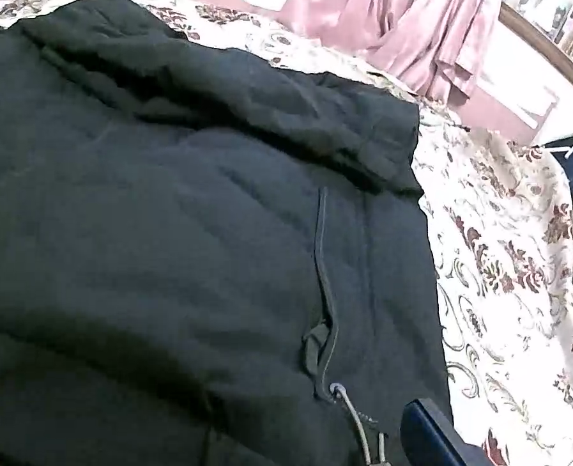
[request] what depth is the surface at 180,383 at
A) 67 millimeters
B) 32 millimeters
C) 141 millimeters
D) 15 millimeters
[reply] C
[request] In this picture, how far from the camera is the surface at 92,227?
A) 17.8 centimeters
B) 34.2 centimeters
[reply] A
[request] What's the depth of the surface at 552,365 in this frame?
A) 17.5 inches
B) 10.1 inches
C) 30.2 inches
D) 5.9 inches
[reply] A
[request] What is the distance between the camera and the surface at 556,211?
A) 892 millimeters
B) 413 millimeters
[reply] A
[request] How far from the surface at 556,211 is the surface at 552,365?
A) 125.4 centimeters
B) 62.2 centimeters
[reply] B
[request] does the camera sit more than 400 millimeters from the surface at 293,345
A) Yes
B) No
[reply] B
